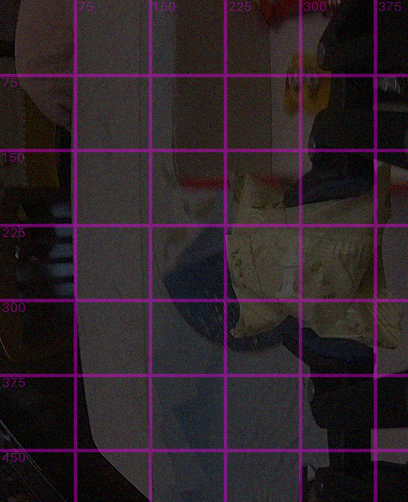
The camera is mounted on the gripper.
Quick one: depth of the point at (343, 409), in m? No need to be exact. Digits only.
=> 0.08
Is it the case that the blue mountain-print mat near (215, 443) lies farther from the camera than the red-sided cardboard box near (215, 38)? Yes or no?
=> Yes
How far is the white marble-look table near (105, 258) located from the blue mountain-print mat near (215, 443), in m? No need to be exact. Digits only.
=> 0.29
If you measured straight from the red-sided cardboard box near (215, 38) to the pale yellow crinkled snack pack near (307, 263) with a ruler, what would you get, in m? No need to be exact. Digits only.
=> 0.26
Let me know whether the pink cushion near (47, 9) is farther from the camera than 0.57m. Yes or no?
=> Yes
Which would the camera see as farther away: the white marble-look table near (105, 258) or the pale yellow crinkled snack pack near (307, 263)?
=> white marble-look table
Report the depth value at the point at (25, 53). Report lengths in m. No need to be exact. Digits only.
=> 0.75
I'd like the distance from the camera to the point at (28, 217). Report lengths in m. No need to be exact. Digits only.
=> 2.03
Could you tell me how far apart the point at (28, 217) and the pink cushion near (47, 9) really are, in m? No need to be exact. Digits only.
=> 1.48
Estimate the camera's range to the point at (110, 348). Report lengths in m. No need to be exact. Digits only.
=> 0.61
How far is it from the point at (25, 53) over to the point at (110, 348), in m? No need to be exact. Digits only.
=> 0.60
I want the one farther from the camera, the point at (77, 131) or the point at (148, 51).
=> point at (77, 131)
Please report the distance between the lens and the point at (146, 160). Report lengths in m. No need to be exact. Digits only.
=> 0.51
